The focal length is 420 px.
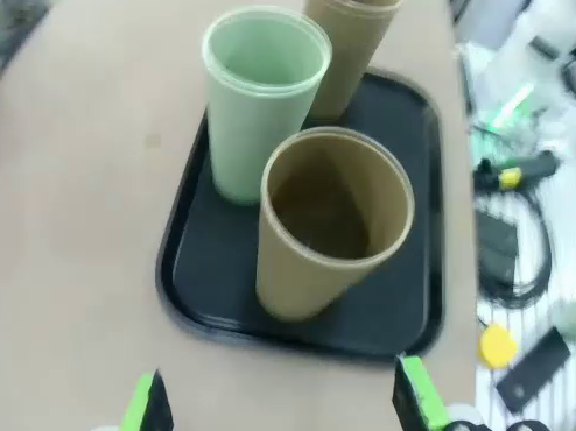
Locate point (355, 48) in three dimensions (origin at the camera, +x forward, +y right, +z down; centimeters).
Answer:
(35.2, 5.9, -14.9)

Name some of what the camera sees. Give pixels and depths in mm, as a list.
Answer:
- cups [325,223]: 326 mm

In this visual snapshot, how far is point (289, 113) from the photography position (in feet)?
0.901

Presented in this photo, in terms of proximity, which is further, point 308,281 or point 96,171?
point 96,171

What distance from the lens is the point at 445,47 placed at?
1.854 feet

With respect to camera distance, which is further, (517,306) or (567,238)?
(567,238)

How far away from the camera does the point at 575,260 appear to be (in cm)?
61.7

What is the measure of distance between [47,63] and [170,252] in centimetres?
30.6

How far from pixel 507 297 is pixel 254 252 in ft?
1.333

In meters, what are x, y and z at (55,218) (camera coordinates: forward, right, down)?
(0.357, -0.219, 0.001)

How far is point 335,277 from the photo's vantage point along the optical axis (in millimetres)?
224

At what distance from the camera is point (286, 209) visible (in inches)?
12.38

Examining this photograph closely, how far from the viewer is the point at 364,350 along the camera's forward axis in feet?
1.131

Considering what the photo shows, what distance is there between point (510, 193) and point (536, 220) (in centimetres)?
6.8

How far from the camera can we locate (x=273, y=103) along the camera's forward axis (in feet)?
0.848

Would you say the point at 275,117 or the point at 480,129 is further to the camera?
the point at 480,129

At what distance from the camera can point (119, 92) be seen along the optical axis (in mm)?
432

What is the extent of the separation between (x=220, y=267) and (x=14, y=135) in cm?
27.5
